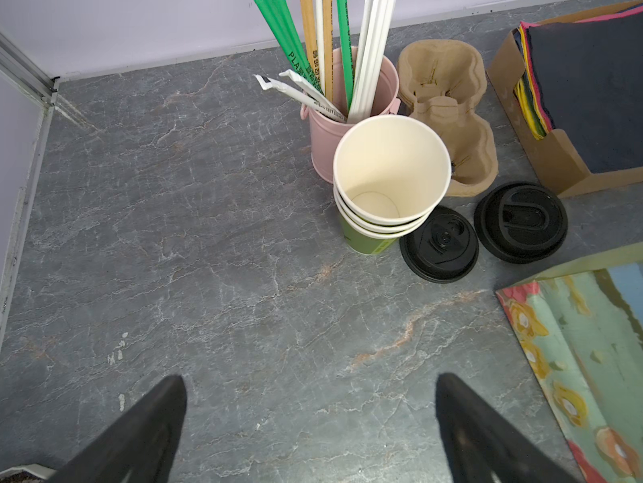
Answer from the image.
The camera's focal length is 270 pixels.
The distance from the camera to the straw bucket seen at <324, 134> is 11.4 in.
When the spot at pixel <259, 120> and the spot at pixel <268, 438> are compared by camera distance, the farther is the spot at pixel <259, 120>.
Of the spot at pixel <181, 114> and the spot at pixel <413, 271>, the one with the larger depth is the spot at pixel <181, 114>.
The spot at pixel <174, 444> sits 3.4 in from the camera.
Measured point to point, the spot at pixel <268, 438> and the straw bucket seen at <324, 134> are 12.2 in apart.
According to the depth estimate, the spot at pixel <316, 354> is 12.3 in from the camera.
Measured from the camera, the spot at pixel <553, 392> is 11.3 in away.
